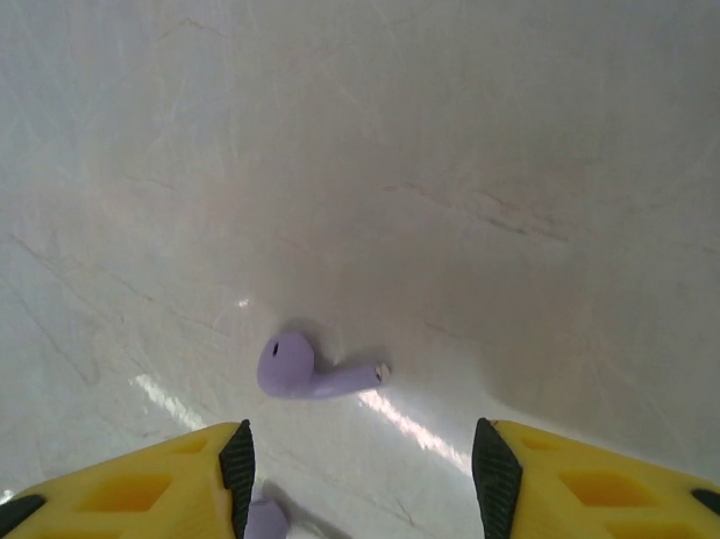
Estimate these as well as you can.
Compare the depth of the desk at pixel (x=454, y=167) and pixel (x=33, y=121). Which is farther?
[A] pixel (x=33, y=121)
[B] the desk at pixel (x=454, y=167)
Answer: A
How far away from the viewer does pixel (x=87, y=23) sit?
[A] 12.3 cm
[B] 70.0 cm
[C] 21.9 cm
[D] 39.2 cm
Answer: A
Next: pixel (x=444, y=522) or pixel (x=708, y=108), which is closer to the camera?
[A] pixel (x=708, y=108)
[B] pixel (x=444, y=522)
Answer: A
